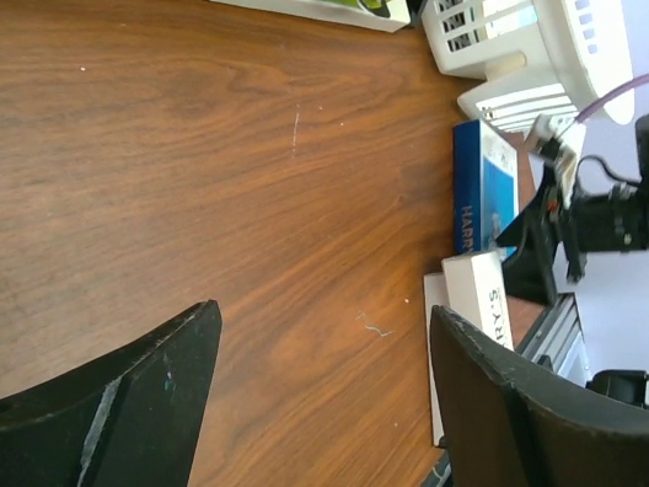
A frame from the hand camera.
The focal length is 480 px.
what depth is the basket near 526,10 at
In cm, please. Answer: ~44.6 cm
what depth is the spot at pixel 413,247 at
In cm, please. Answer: ~47.4 cm
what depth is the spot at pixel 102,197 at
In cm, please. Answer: ~25.7 cm
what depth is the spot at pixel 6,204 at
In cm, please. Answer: ~22.5 cm
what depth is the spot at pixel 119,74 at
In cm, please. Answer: ~27.0 cm
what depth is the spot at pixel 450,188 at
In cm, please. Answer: ~54.6 cm
